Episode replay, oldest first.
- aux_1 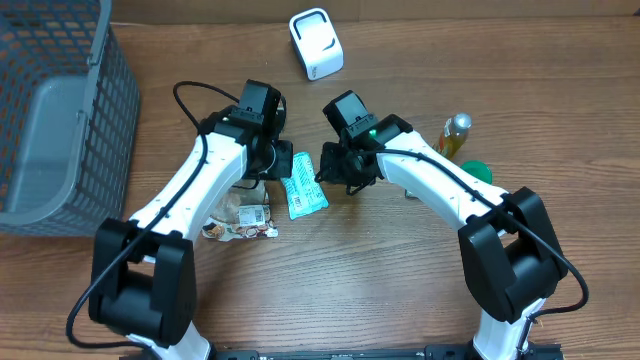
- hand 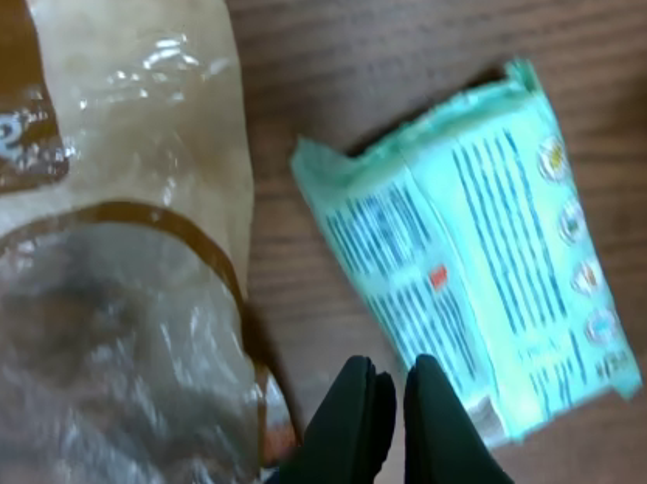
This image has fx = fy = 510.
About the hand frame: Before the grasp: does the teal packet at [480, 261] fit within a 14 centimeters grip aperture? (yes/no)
yes
